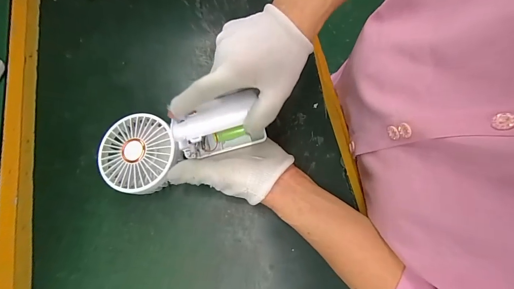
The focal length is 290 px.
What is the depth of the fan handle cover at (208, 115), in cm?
28.5
